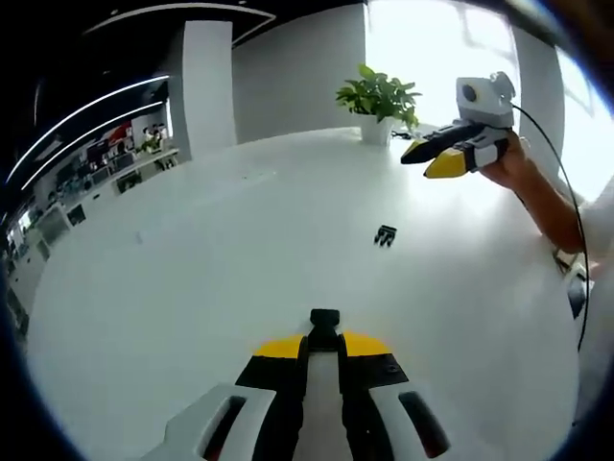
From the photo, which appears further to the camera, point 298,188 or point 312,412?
point 298,188

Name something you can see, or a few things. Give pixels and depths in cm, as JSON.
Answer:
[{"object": "white table", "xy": [192, 288], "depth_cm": 16.2}, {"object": "potted plant", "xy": [379, 101], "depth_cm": 62.5}]

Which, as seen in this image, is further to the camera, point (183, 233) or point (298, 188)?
point (298, 188)

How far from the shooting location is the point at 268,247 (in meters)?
0.21

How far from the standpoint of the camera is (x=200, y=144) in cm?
193.9

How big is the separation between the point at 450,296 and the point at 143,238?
401 mm

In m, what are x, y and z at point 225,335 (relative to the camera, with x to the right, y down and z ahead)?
(-0.066, 0.068, 0.127)

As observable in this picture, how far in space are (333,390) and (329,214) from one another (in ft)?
0.68

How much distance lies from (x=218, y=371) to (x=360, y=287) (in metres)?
0.13

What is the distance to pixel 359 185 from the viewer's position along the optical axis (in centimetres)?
34.8

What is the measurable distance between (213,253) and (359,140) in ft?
2.70

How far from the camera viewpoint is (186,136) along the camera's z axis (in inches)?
70.79

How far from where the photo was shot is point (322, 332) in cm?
12.4

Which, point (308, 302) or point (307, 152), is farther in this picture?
point (307, 152)

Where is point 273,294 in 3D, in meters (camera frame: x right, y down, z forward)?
(-0.035, 0.043, 0.160)

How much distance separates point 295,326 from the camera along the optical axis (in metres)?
0.14

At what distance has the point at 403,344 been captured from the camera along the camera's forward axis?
119 millimetres

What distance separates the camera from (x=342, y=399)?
0.300 ft
